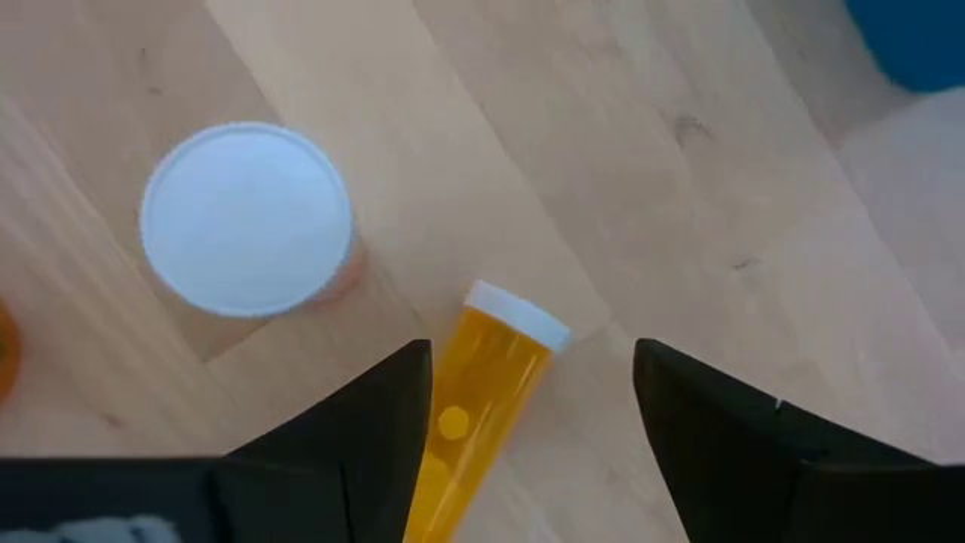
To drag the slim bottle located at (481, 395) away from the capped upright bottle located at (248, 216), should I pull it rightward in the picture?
yes

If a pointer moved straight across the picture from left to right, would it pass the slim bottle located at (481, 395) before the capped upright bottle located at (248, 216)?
no

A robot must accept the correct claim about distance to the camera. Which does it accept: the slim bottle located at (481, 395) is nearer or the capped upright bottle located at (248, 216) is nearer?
the capped upright bottle is nearer

